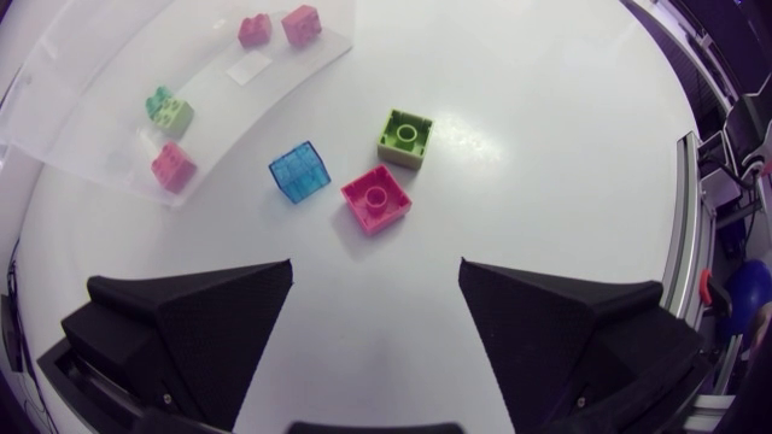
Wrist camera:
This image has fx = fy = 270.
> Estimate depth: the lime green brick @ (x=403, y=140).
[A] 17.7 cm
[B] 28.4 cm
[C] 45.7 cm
[A]
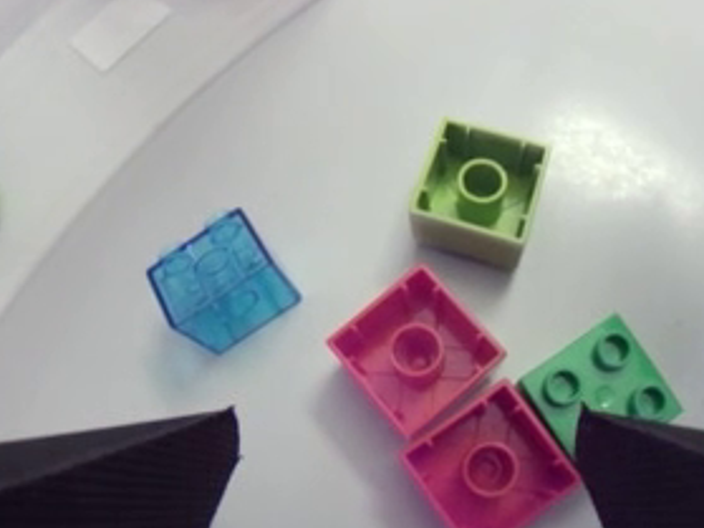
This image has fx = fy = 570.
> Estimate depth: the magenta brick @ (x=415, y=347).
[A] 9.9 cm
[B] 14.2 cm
[B]
